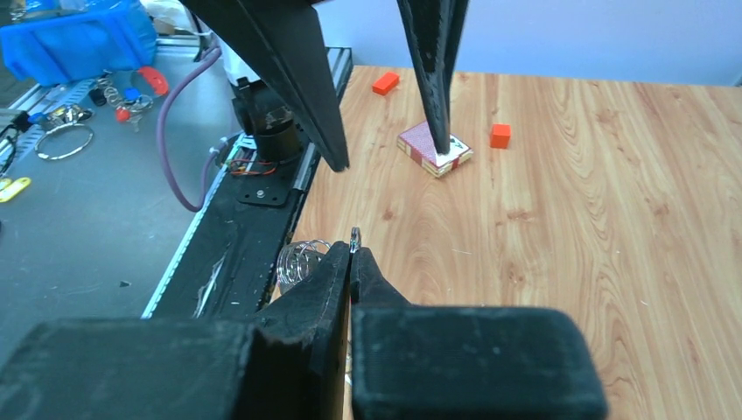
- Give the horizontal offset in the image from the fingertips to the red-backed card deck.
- right 3.0 inches
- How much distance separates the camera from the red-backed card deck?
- 21.5 inches
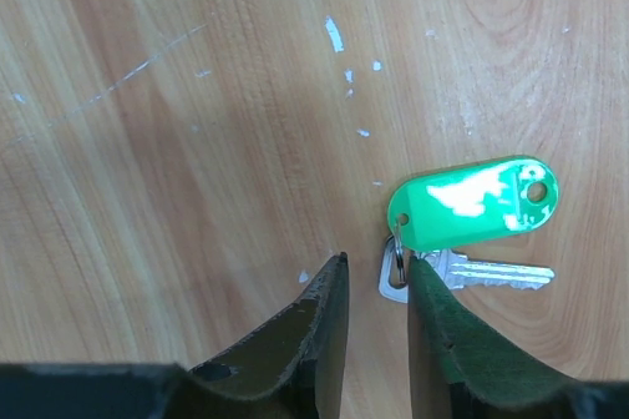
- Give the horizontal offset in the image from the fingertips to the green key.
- right 1.0 inches
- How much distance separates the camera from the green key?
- 6.0 inches
